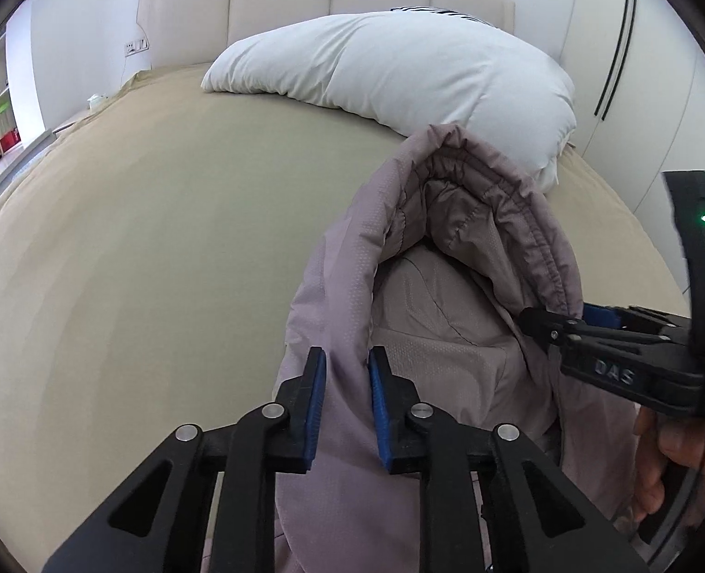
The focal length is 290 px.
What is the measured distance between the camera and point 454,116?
318mm

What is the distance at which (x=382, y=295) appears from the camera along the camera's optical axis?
20.3 cm

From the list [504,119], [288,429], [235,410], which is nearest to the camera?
[288,429]

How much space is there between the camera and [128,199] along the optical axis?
243 millimetres

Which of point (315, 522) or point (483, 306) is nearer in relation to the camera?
point (315, 522)

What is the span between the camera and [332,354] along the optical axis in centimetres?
11.7

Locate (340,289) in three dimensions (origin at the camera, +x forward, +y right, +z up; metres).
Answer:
(0.128, -0.005, -0.001)

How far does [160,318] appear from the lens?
0.170 m

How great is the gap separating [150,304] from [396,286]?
18.7 cm

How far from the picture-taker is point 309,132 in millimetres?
358

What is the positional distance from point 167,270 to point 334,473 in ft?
0.635

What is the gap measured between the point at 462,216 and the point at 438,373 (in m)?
0.109

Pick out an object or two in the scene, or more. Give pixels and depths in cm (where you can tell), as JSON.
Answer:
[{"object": "beige headboard", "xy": [281, 19]}, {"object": "tan bed", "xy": [147, 217], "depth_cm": 22.9}, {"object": "folded white duvet", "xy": [401, 69], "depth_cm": 31.6}, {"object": "mauve padded jacket", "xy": [355, 273], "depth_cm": 12.9}, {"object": "hood", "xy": [471, 194], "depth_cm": 17.6}]

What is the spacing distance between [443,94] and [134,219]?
0.403 metres

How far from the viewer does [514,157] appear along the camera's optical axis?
0.995 feet

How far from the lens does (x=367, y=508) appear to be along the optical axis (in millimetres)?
89

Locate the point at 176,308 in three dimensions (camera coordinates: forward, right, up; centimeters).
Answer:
(17.7, -12.6, -1.6)
